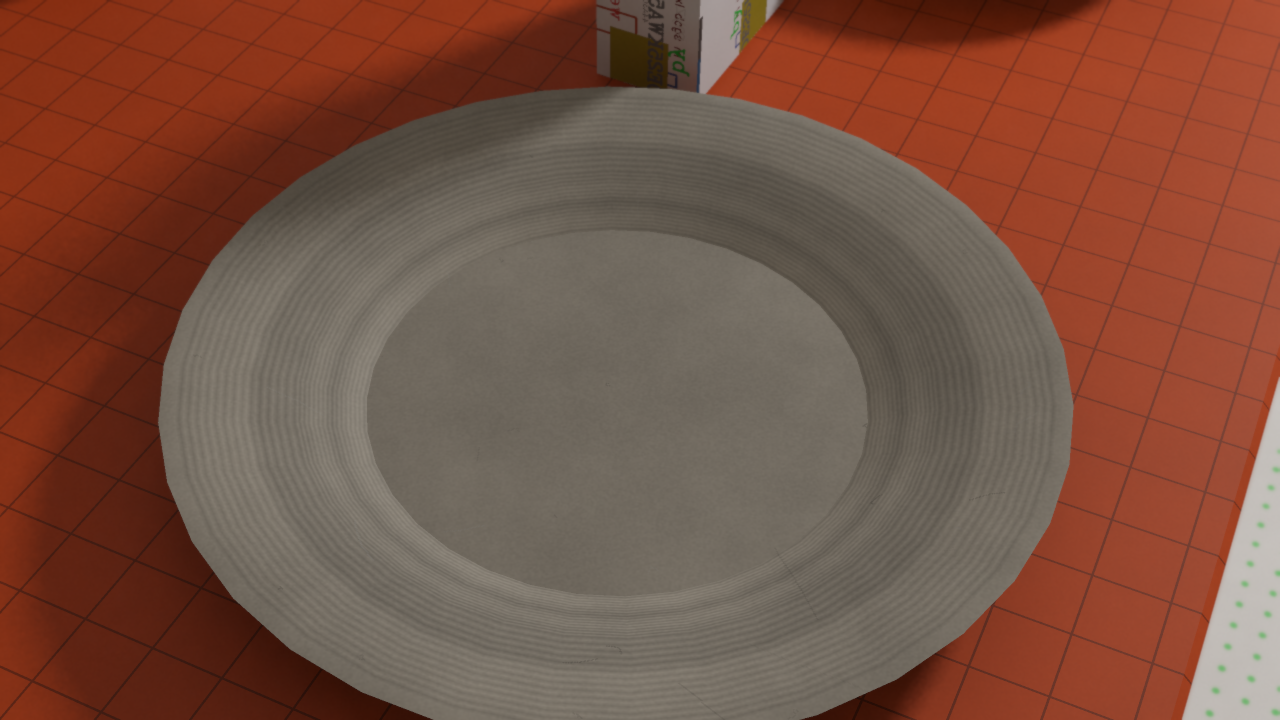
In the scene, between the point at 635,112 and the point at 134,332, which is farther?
the point at 635,112

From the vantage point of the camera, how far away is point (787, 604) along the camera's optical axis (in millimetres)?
315

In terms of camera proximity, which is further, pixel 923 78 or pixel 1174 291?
pixel 923 78

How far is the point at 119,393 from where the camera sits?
1.196 feet

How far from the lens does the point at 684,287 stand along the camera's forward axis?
1.259ft

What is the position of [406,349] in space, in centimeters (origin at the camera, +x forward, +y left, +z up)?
(36.9, 5.0, 0.2)

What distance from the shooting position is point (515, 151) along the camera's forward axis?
1.326ft

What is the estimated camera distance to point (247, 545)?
31.8 centimetres

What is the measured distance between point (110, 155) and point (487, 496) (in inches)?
5.87

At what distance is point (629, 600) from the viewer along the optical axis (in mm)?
322

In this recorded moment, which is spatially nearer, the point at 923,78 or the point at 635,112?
the point at 635,112

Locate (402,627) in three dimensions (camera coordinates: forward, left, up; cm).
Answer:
(30.8, 4.3, -4.8)

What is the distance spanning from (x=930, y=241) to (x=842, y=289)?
2.3cm

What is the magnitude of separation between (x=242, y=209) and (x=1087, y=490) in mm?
203

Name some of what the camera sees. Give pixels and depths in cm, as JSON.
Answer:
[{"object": "plate", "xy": [616, 412], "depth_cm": 35.7}]

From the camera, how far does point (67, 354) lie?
1.222ft

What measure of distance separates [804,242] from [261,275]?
0.121 m

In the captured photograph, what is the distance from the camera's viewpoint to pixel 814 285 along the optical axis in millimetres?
383
